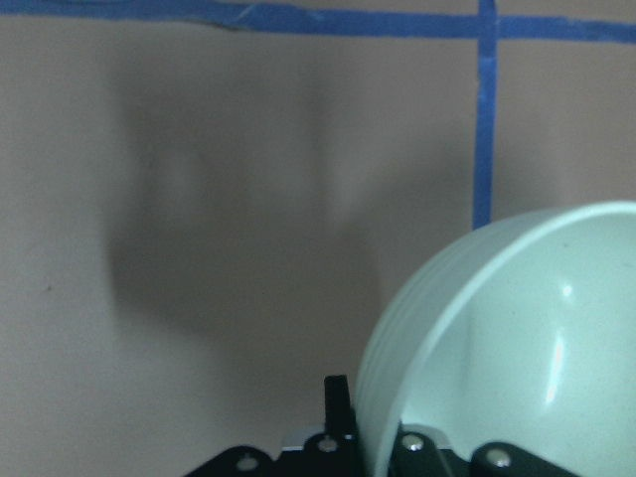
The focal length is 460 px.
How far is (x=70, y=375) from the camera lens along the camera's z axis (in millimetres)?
177

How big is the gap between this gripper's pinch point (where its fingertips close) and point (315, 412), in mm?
55

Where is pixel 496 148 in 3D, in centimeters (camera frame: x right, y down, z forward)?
(8.3, -4.3, 21.8)

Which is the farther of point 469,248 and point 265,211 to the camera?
point 265,211

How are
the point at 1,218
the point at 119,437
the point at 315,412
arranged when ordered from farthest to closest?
the point at 315,412
the point at 119,437
the point at 1,218

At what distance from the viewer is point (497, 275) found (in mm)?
159

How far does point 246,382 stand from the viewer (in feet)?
0.648

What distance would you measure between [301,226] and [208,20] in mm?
86

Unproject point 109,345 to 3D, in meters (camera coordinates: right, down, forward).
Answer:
(-0.082, 0.041, 0.179)

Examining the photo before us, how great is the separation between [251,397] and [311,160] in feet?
0.345

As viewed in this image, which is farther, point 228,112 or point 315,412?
point 315,412

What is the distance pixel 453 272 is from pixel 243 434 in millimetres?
127

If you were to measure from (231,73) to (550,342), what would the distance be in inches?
6.12

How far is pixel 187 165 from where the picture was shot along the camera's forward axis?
17.8cm

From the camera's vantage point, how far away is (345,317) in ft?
0.679

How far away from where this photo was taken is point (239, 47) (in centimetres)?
17.6

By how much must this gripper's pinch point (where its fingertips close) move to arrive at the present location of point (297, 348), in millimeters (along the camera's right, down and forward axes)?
(-23, -10, 42)

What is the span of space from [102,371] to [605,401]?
18.9cm

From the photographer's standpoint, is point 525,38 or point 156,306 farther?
point 525,38

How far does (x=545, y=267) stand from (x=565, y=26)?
5.27 inches

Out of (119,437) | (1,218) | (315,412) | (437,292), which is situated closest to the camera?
(437,292)

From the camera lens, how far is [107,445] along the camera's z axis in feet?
0.607

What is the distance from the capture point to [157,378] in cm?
18.7

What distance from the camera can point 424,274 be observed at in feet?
0.463

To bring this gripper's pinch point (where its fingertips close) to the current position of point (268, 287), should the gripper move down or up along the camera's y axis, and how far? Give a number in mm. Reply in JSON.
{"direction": "up", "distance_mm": 37}

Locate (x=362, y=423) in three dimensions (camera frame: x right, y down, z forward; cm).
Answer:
(1.1, 5.0, 12.5)

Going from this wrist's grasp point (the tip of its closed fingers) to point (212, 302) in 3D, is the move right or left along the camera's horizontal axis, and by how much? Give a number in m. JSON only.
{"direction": "left", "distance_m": 0.057}
